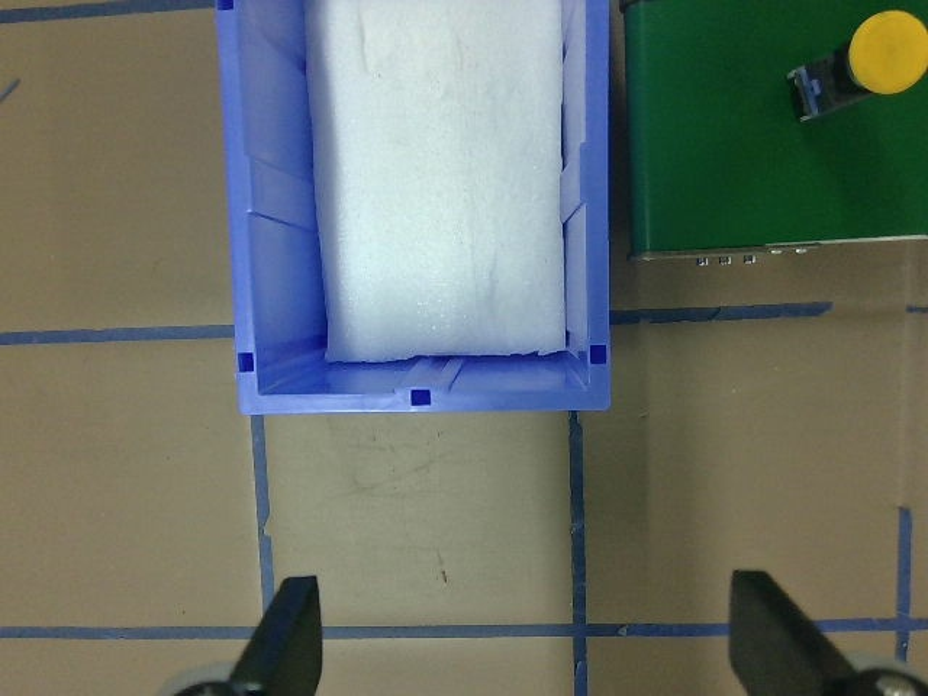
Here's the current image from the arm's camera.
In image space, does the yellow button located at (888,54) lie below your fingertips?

no

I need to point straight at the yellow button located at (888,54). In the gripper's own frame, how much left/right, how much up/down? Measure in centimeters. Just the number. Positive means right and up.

[18.2, 17.7]

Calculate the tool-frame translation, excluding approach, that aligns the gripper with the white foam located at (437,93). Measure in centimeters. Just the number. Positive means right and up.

[-3.5, 19.5]

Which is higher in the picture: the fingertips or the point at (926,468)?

the point at (926,468)

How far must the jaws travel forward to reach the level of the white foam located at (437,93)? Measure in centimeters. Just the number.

31.1

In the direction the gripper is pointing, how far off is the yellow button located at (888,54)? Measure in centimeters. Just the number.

17.4

